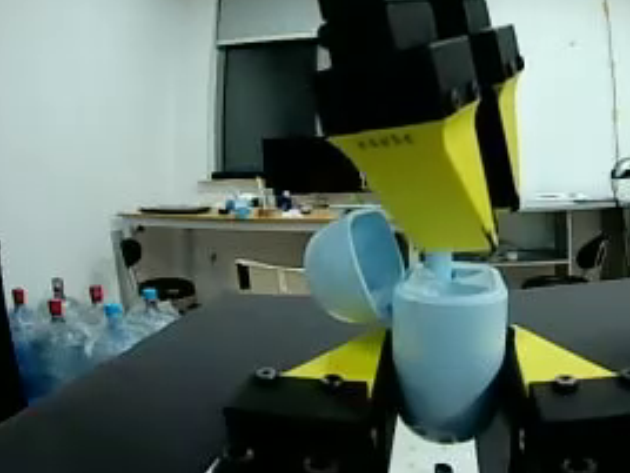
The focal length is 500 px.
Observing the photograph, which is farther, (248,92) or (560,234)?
(248,92)

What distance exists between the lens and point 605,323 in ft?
1.579

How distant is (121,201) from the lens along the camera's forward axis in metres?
2.722

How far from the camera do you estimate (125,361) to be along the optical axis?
1.592ft

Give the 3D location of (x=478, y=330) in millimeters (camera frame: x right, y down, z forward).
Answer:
(35, 22, 105)

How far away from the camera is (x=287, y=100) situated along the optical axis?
10.377 feet

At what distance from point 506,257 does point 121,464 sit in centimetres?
254.9

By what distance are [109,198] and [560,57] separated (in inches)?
110.01

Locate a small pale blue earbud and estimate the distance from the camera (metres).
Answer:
[436,267], 0.113 metres

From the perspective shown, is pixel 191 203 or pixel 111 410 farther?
pixel 191 203

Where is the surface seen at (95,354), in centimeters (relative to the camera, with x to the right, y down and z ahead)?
(-79.0, 43.2, 160.1)

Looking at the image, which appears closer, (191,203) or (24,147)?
(24,147)

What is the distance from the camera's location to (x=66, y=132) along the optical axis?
224.8cm

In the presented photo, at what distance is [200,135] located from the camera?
10.545 ft

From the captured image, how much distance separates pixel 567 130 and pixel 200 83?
7.875ft

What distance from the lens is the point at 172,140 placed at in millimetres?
3226

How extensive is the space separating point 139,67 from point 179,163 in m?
0.715

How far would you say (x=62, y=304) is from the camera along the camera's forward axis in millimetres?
1850
